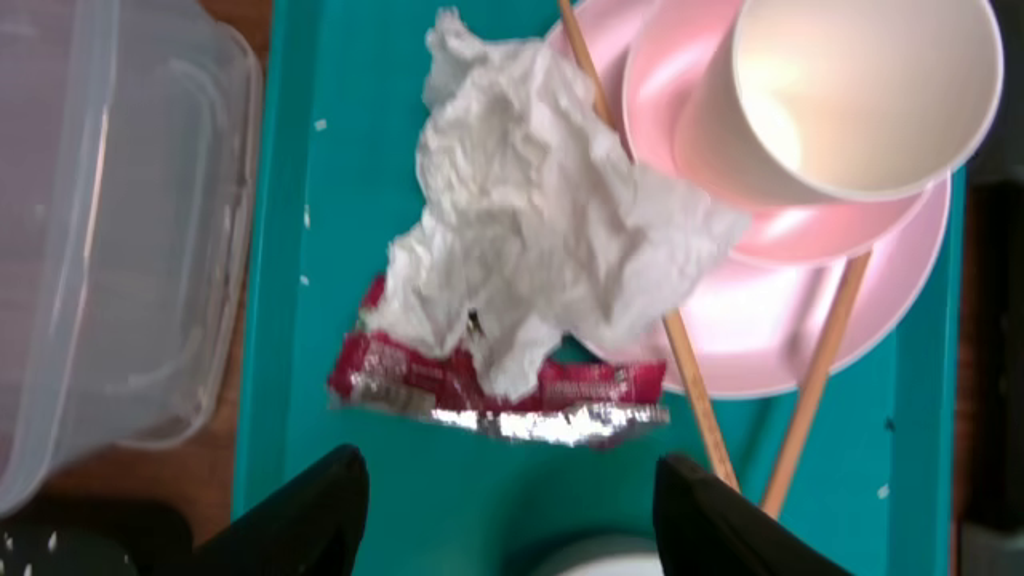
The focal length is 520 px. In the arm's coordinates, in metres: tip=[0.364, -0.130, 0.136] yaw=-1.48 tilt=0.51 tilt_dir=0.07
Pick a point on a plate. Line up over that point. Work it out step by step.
Plate: at (756, 309)
Spot straight below the gripper: (508, 392)
Gap right in the picture: about 0.110 m
Gap up in the picture: about 0.033 m
Picture right, in the arm's axes = (cos(yaw), sin(yaw)) = (cos(-1.48), sin(-1.48)) = (0.091, -0.996)
Picture up, in the arm's axes = (-sin(yaw), cos(yaw)) = (0.996, 0.091)
Move = gap right * picture right + gap up * picture up = 0.110 * (0.091, -0.996) + 0.033 * (0.996, 0.091) = (0.043, -0.107) m
New position = tip + move = (0.364, -0.130) + (0.043, -0.107) = (0.407, -0.237) m
Distance to move = sqrt(0.043^2 + (-0.107)^2) = 0.115 m
Already lined up (within 0.02 m)? 0.115 >= 0.02, so no
